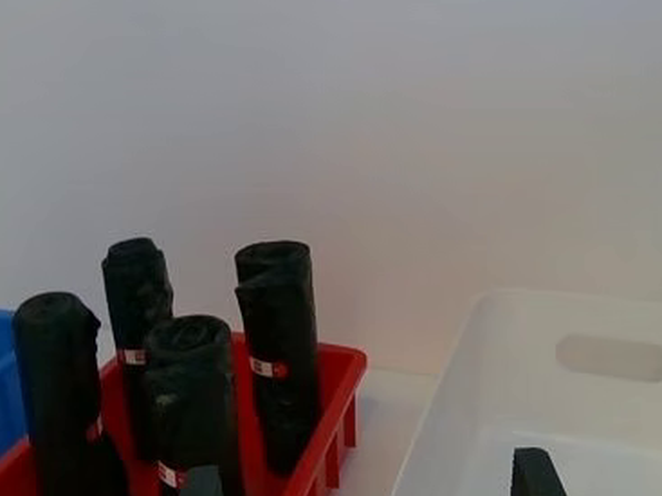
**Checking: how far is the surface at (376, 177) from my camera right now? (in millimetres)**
559

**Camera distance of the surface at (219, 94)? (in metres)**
0.573

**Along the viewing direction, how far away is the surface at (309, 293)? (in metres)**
0.444

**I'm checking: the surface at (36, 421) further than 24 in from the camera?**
no

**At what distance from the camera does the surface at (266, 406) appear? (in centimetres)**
46.1

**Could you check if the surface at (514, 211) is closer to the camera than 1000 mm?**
yes

